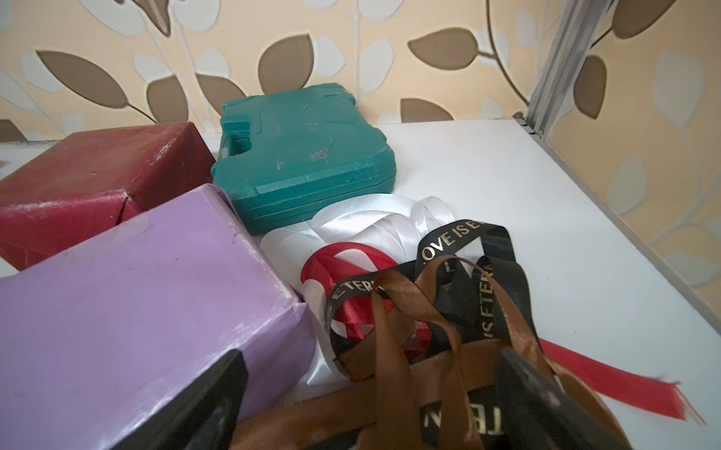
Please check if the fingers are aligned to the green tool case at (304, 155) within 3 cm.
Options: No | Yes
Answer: No
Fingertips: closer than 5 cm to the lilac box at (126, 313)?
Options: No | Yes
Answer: No
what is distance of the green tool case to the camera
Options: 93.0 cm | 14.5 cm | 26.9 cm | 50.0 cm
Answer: 26.9 cm
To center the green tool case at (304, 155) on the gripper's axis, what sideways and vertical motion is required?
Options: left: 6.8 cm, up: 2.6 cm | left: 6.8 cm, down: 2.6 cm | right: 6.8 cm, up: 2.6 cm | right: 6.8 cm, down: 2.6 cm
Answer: left: 6.8 cm, up: 2.6 cm
